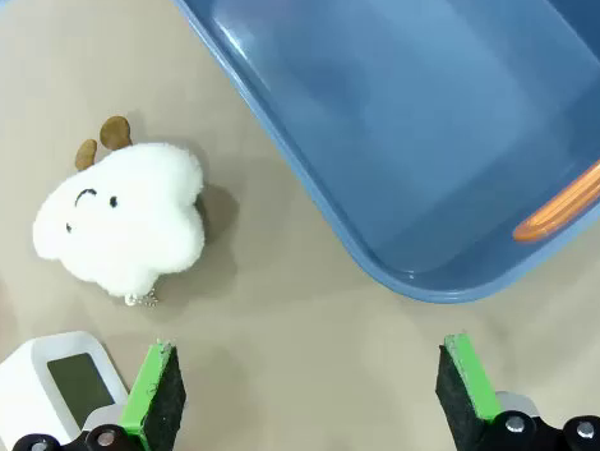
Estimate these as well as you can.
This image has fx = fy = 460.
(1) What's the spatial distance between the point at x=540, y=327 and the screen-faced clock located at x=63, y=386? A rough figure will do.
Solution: About 0.25 m
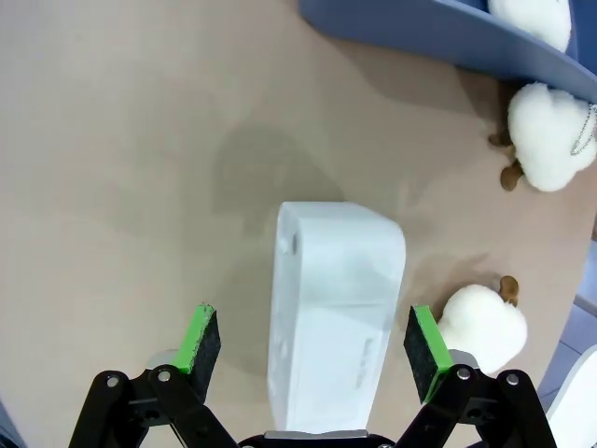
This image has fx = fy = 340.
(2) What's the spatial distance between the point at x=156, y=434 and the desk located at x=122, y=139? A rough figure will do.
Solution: About 0.22 m
